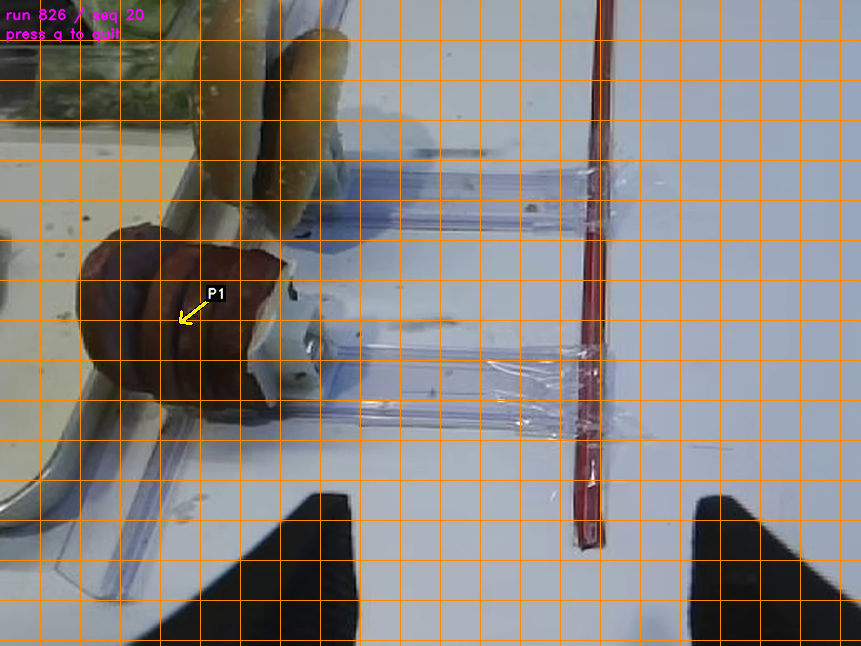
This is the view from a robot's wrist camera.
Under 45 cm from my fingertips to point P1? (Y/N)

Y.

